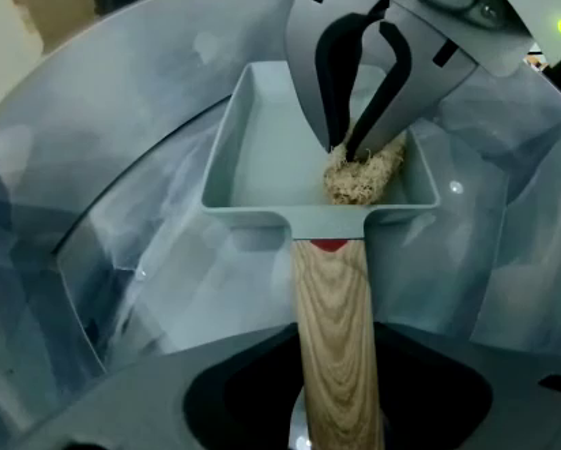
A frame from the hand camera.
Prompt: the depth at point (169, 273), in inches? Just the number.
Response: 5.9

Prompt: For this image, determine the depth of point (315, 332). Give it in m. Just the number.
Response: 0.087

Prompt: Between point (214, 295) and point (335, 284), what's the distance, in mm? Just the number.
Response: 87

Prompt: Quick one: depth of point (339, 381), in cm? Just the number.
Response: 7.1

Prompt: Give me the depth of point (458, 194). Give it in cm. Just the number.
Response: 14.9

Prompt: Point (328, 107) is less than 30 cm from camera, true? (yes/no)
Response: yes

